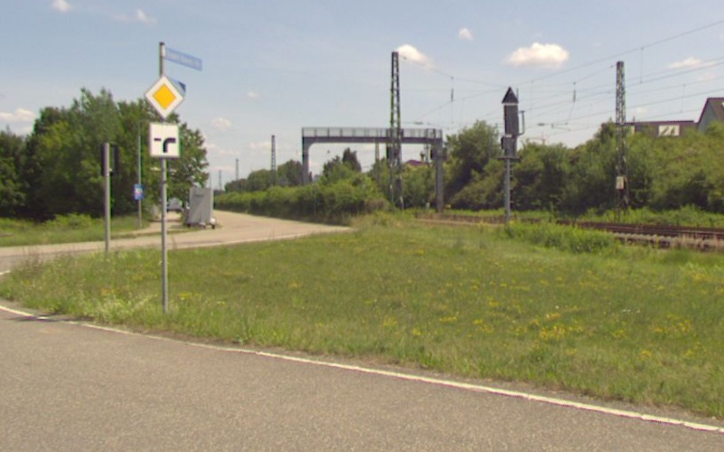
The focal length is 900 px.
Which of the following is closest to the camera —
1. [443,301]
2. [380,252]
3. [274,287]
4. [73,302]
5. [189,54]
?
[189,54]

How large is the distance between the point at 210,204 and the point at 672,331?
167 ft

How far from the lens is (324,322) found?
34.9 ft

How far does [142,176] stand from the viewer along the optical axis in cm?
6574

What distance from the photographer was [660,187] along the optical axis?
6494 centimetres

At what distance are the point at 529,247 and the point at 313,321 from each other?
23255 mm

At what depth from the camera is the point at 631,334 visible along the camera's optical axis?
986 cm

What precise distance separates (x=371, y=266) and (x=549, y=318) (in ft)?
35.3

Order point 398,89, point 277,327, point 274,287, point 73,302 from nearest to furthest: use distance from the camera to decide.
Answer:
point 277,327
point 73,302
point 274,287
point 398,89

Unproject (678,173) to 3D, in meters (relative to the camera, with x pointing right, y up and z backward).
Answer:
(23.28, 3.80, -64.90)

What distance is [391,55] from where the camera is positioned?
5642 cm

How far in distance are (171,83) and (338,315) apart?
3.60 meters

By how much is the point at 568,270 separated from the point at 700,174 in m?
39.1

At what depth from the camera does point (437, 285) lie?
16.6 meters

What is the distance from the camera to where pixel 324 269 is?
65.7 ft

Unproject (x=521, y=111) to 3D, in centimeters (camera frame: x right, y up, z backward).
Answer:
(701, 484, -3876)

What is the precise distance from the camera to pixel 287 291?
599 inches

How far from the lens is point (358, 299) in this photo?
14.2 m

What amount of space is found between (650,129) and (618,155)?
8.15m

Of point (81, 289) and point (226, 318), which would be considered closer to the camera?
point (226, 318)

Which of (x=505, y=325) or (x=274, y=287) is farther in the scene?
(x=274, y=287)

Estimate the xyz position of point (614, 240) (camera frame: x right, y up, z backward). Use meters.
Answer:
(8.07, -0.47, -28.40)

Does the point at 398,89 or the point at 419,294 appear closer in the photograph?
the point at 419,294
